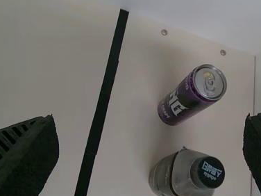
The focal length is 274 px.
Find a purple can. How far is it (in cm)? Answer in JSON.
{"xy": [191, 94], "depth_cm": 38.5}
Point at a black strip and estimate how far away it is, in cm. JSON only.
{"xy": [97, 126], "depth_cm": 46.1}
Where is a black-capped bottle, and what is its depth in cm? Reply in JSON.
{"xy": [187, 175], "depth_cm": 34.3}
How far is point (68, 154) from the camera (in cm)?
43.2
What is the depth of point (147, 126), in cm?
49.2
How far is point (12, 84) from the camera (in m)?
0.43
